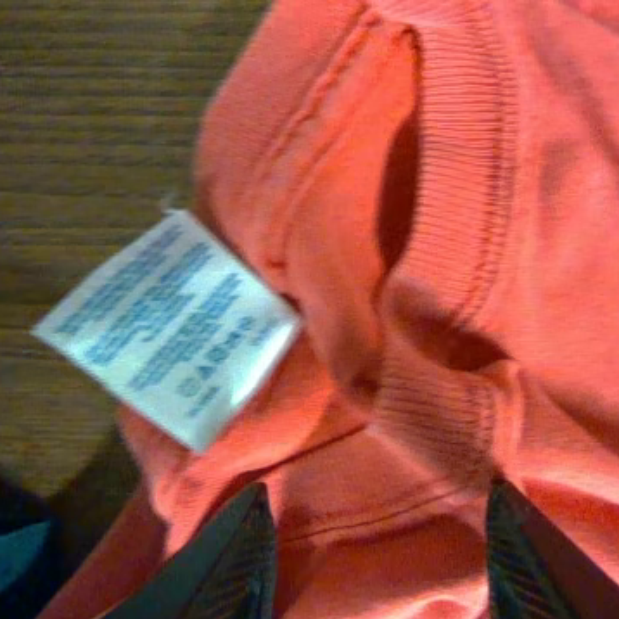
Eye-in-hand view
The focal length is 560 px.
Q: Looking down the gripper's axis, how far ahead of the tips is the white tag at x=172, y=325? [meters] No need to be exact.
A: 0.02 m along the approach axis.
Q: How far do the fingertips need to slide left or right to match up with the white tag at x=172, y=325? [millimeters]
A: Just about 38 mm left.
